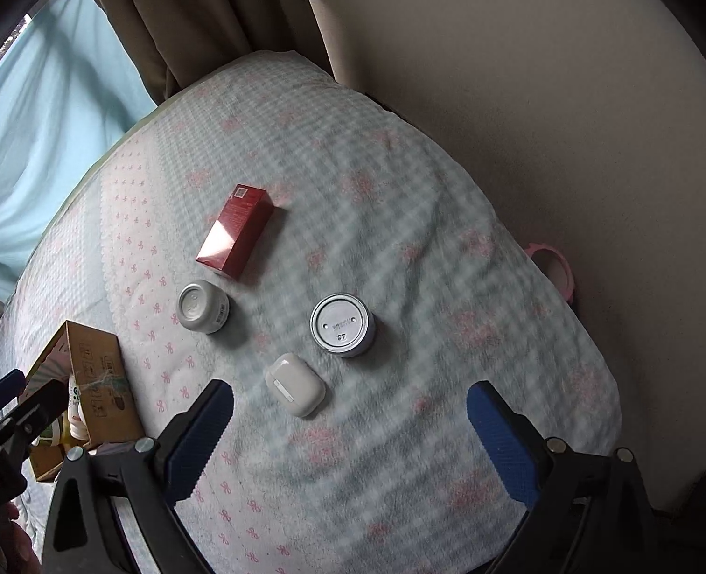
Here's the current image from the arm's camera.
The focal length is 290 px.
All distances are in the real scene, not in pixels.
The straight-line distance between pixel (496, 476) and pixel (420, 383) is 4.9 inches.
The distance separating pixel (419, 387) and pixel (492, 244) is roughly 6.5 inches.
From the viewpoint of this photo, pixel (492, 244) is 10.9 inches away.
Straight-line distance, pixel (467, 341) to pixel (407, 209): 5.9 inches.
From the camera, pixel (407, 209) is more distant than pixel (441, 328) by 1.8 inches.
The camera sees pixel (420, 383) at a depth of 9.4 inches.
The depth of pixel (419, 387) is 9.4 inches.
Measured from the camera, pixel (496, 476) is 7.8 inches away.
